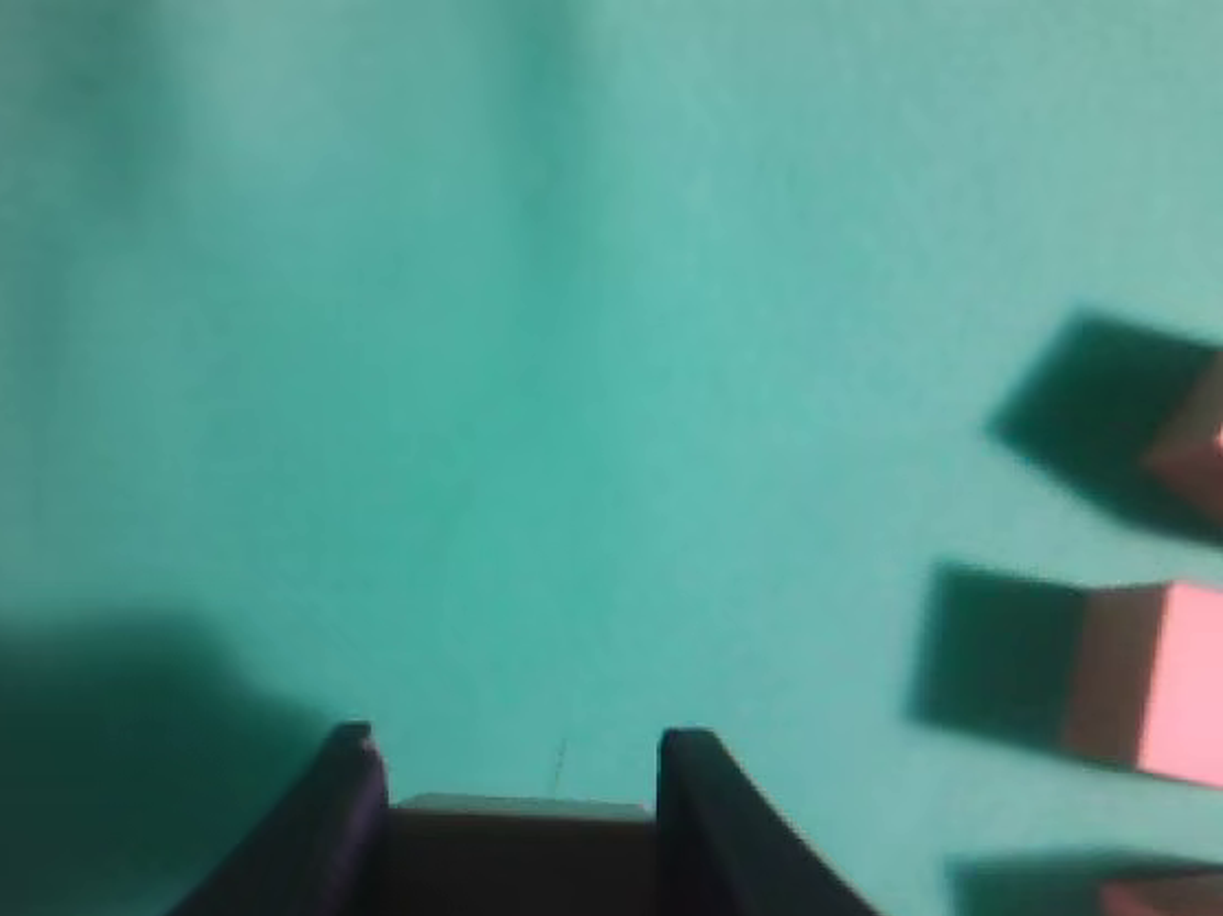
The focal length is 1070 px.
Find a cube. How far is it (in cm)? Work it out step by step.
Pixel: (1147, 682)
Edges: (1143, 587), (1143, 769)
Size in the image = 769 - 587 = 182 px
Real size ~ 2.9 cm
Distance = focal length * real size / size in the image = 1070 * 2.9 / 182 = 17.0 cm
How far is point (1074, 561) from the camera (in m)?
0.201
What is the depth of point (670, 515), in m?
0.208
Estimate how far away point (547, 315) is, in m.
0.220
